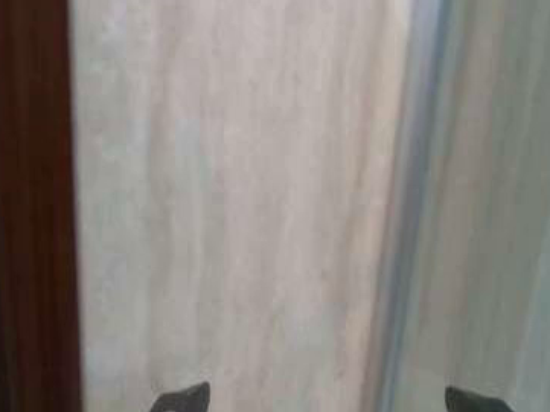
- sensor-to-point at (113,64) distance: 42.1 cm
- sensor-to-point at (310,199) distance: 60.3 cm
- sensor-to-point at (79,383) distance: 44.1 cm
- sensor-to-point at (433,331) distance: 70.3 cm
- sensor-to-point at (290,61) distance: 53.9 cm
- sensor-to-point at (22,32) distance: 36.2 cm
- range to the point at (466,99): 64.6 cm
